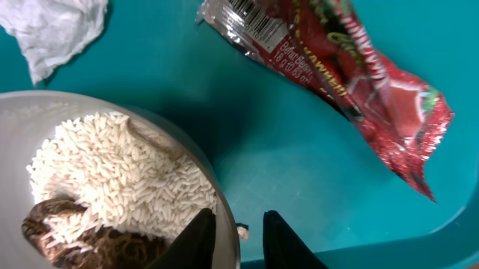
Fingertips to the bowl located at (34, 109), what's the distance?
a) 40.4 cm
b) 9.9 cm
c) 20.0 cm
b)
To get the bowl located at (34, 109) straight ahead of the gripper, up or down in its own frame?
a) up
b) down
a)
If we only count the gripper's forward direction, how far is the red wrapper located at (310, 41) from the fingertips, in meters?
0.016 m.
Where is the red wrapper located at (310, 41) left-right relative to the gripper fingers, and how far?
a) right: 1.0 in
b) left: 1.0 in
a)
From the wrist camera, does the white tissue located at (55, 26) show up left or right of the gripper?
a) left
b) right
a)
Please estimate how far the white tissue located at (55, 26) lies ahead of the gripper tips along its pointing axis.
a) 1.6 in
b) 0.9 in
a)
